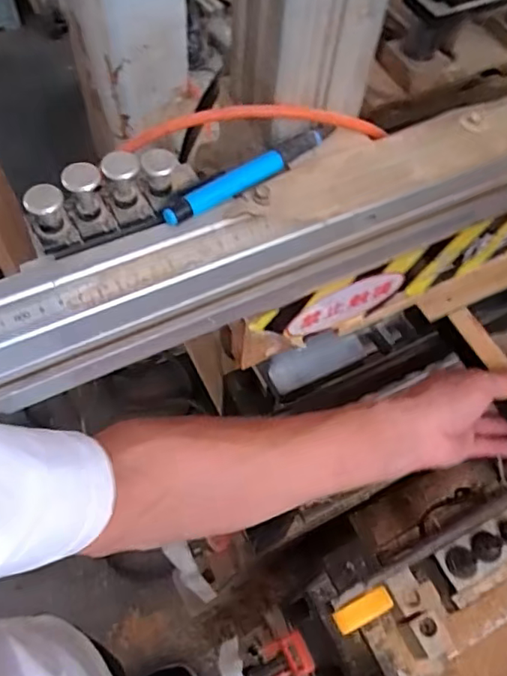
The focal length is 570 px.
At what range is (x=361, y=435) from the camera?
17.87 inches

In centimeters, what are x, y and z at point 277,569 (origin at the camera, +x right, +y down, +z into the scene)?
(5.6, 53.5, 136.4)

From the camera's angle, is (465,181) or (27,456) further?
(465,181)

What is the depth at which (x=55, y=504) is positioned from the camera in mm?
309

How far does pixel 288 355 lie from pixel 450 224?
206mm

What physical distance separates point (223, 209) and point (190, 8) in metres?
0.798

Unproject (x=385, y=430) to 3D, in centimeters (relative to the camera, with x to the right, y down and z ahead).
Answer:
(10.5, 7.2, 45.8)

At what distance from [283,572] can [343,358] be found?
935 mm

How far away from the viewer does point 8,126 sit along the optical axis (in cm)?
171.3

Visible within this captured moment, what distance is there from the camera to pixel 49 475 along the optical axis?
1.025 feet

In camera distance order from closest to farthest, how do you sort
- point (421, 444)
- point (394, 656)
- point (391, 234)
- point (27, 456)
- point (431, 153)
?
1. point (27, 456)
2. point (431, 153)
3. point (391, 234)
4. point (421, 444)
5. point (394, 656)

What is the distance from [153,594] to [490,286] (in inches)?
45.60

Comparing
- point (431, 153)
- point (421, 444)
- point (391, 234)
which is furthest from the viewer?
point (421, 444)

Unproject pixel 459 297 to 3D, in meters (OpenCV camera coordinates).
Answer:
(0.210, -0.044, 0.582)

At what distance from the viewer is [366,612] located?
1.533 feet

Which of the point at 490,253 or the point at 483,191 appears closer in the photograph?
the point at 483,191

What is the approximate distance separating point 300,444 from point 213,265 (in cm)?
17.9

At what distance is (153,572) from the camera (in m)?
1.451

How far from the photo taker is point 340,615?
47.3cm

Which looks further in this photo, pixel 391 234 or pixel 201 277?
pixel 391 234

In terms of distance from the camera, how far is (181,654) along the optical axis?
137.2 centimetres

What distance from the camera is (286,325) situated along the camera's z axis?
1.381 feet

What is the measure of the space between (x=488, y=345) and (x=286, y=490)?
10.26 inches
